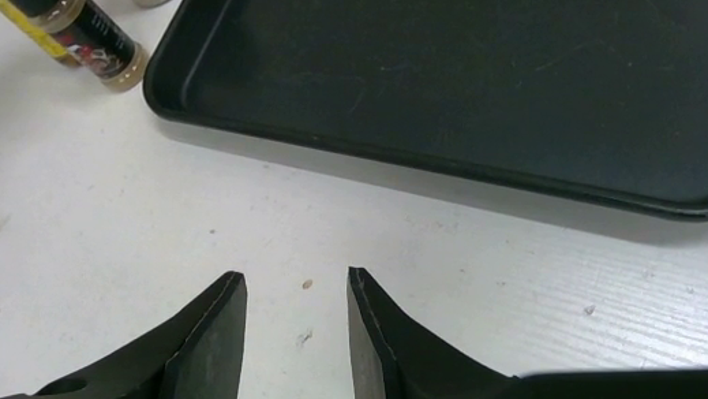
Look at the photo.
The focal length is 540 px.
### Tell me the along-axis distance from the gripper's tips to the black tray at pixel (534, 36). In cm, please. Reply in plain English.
The forward distance from the fingertips along the gripper's axis to the black tray at pixel (534, 36) is 16.9 cm.

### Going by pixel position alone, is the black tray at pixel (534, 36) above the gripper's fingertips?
Yes.

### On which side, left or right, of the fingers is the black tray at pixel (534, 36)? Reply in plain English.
With the gripper as reference, the black tray at pixel (534, 36) sits to the right.

